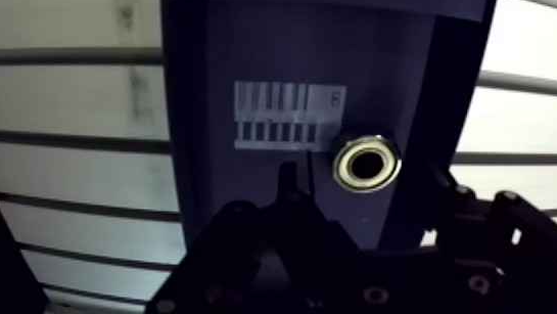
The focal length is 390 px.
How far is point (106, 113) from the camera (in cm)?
18.3
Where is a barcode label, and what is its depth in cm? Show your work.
Location: (287, 113)
Edge pixels: (234, 114), (341, 117)
Size in the image = sqrt((341 - 234)**2 + (117 - 114)**2) = 107 px
Physical size ~ 5.0 cm
Distance = focal length * physical size / size in the image = 390 * 5.0 / 107 = 18.2 cm
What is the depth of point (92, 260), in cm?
24.4
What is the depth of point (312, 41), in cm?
16.4
